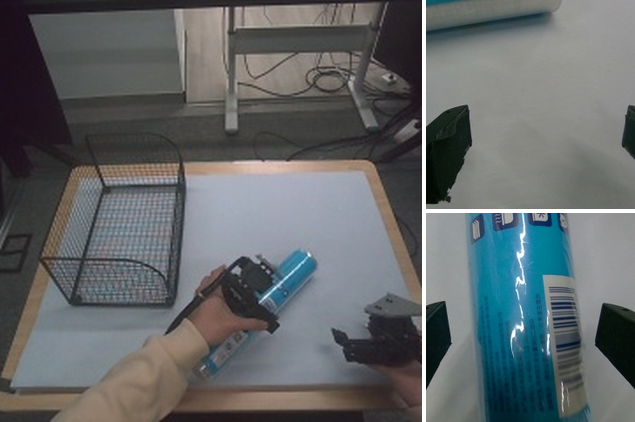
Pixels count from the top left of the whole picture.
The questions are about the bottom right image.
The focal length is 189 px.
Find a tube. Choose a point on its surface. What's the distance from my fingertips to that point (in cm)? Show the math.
Where the fingertips would meet: at (527, 328), depth ≈ 11.2 cm
Tube: at (526, 317), depth ≈ 8.0 cm
Forward = object depth - fingertip depth = 8.0 - 11.2 = -3.2 cm
Right of the fingertips ≈ -0.3 cm
Down from the fingertips ≈ -0.6 cm
Distance = √(forward² + right² + down²) = √((-3.2)² + (-0.3)² + (-0.6)²) = 3.3 cm
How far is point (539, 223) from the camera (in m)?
0.087
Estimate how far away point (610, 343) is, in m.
0.089
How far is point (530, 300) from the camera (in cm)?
8.1
